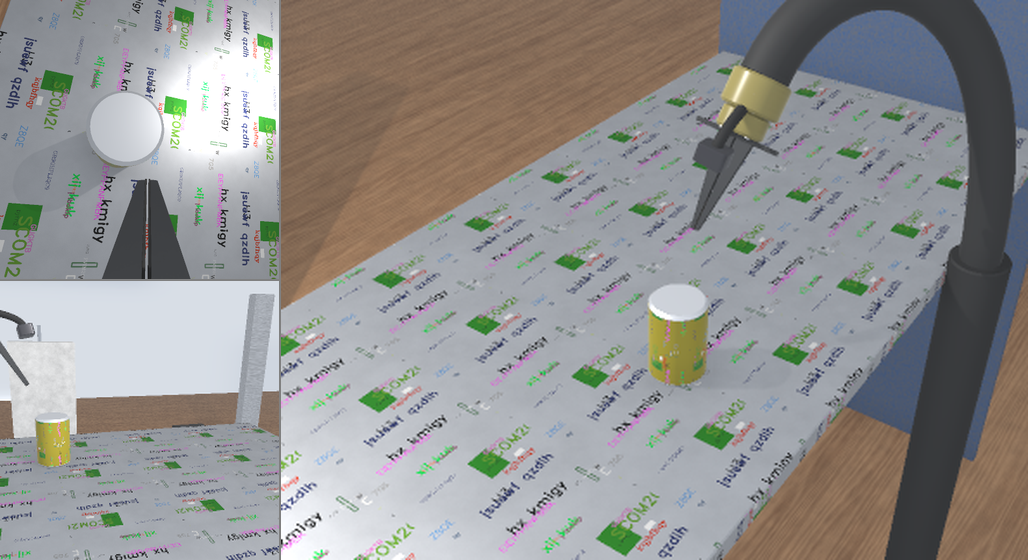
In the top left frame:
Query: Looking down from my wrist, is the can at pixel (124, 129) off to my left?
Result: yes
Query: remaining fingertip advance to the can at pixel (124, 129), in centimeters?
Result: 8.2
